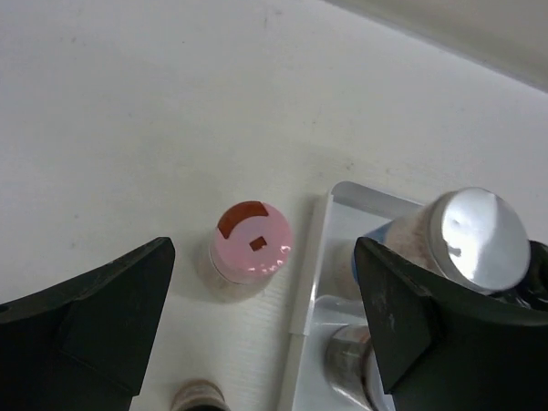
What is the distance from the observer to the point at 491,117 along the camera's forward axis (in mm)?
435

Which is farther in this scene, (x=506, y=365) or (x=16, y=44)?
(x=16, y=44)

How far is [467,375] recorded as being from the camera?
0.201 ft

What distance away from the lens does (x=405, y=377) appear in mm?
92

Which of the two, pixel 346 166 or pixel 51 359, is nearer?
pixel 51 359

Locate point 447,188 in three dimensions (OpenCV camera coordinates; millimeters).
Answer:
(189, -19, 385)

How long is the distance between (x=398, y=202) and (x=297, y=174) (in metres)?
0.098

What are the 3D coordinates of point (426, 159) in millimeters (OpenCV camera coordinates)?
(168, -51, 391)

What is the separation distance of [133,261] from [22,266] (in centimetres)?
21.9

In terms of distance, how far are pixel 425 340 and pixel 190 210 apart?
26.1 centimetres

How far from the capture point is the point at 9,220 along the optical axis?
28.0cm

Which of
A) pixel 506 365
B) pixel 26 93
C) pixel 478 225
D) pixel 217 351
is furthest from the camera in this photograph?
pixel 26 93

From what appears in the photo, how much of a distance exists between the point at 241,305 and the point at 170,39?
278 mm

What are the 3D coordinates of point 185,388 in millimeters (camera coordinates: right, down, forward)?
(-68, 140, 270)

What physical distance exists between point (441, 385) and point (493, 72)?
516mm

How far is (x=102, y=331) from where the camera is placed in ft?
0.304

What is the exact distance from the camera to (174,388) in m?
0.269

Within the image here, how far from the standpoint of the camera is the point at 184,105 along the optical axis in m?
0.347

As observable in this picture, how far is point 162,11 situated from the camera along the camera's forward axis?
377mm

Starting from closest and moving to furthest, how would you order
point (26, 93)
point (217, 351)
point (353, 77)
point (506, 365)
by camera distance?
point (506, 365)
point (217, 351)
point (26, 93)
point (353, 77)

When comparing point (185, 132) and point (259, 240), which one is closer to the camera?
point (259, 240)

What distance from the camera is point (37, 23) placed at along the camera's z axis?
340 millimetres
